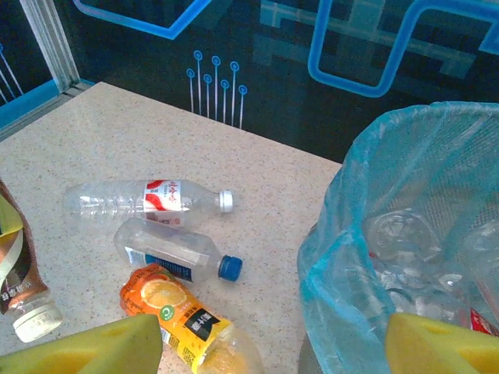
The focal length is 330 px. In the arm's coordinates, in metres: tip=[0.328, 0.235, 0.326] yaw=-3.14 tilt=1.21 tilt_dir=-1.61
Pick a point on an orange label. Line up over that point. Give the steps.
Orange label: pixel (152, 292)
Going straight down, the gripper lands: below the picture
Error right in the picture ≈ -0.105 m
Error up in the picture ≈ 0.141 m
Picture right, in the arm's axes = (cos(yaw), sin(yaw)) = (cos(-3.14), sin(-3.14)) = (-1.000, -0.002)
Picture up, in the arm's axes = (-sin(yaw), cos(yaw)) = (0.002, -1.000)
Move = error right × picture right + error up × picture up = -0.105 × (-1.000, -0.002) + 0.141 × (0.002, -1.000) = (0.105, -0.141) m
Target = tip + move = (0.328, 0.235) + (0.105, -0.141) = (0.433, 0.094) m
Length of the move = √(0.105² + (-0.141)²) = 0.176 m
Lined up before moving (within 0.02 m)? 0.176 ≥ 0.02, so no
